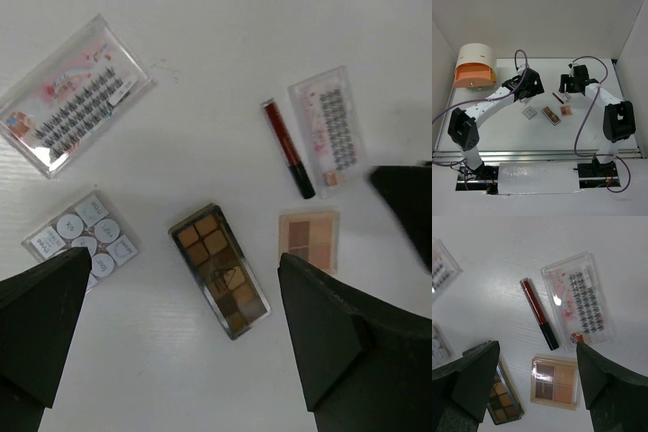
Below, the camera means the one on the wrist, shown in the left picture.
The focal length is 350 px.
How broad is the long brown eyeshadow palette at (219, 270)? 5.2 cm
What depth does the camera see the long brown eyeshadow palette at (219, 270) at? 33.6 cm
